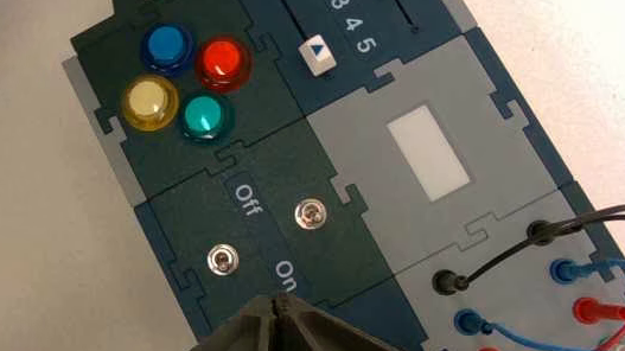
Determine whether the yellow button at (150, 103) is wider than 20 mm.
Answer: Yes
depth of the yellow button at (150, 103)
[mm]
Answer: 278
